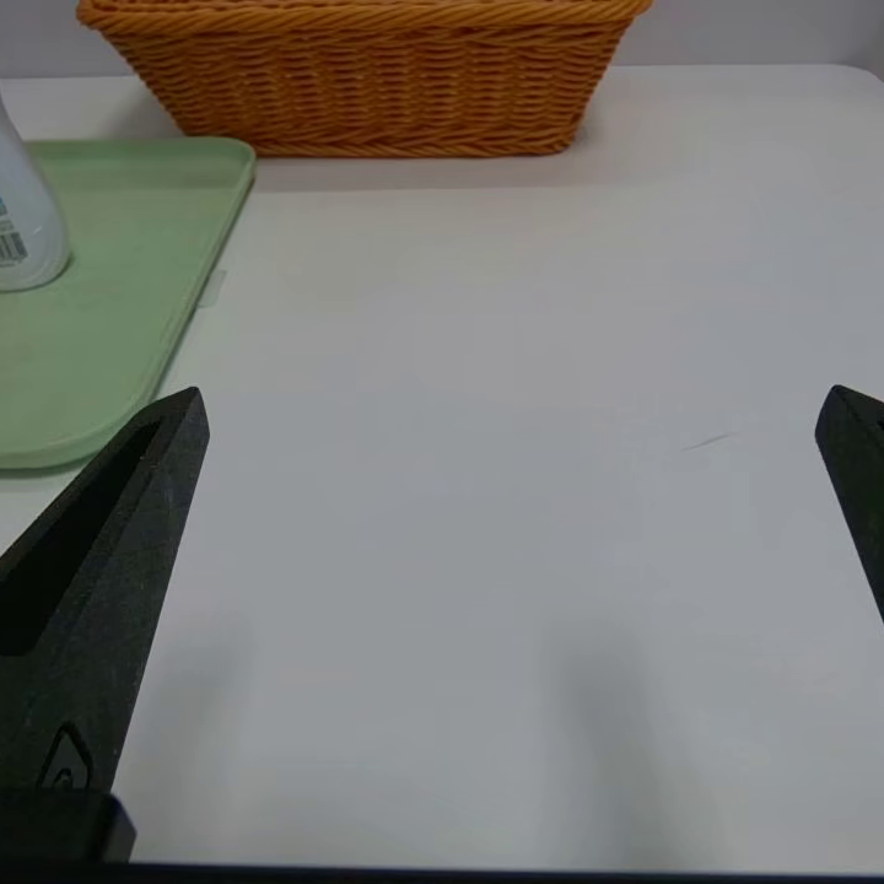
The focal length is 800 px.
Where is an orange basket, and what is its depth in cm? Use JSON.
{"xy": [317, 77], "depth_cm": 41.5}
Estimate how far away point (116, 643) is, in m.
0.086
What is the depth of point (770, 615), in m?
0.218
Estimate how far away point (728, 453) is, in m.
0.266
